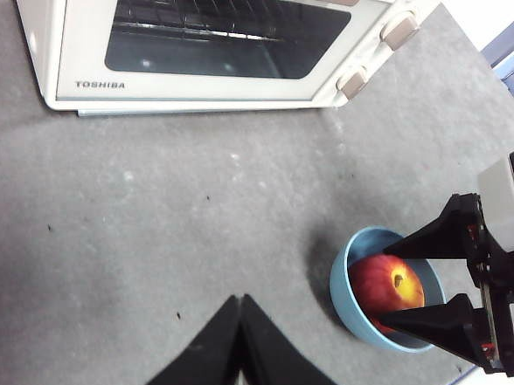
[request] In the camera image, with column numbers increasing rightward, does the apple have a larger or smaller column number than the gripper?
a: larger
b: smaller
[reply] a
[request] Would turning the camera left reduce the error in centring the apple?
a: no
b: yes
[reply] a
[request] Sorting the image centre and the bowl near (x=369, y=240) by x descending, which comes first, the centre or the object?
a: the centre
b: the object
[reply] b
